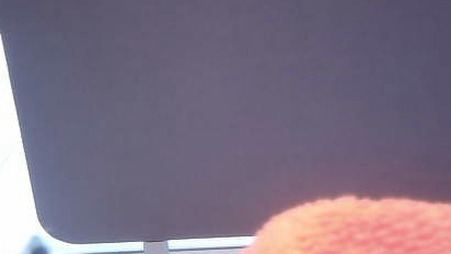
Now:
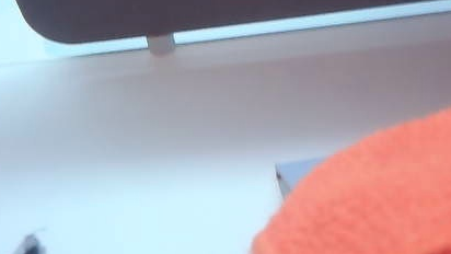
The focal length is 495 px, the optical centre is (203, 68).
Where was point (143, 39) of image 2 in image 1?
[141, 243]
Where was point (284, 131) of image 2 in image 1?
out of view
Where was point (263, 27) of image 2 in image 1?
[249, 239]
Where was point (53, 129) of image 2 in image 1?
out of view
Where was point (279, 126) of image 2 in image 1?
out of view
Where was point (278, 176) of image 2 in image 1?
out of view
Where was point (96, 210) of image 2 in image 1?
out of view
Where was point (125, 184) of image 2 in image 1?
out of view
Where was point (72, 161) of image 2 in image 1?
out of view
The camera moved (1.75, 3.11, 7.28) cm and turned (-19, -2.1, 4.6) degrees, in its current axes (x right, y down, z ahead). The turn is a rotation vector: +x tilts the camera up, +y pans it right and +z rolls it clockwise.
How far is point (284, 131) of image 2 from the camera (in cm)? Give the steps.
In image 1: out of view, so can't triangulate
Estimated depth: about 34.2 cm
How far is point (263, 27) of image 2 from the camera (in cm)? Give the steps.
In image 1: (249, 239)
Lens distortion: small
Without the rotation = (249, 239) rotated by (19, 2.1, -4.6) degrees = (271, 64)
Disparity in y = 64 - 27 = 37 px
Pixels from centre = 64 - 68 = -4 px
Depth = (focal length * move down - pixels from centre * move ahead) / disparity = (495 * 3.11 - (-4) * 7.28) / 37 = (1539.45 - (-29.12)) / 37 = 1568.57 / 37 = 42.4 cm
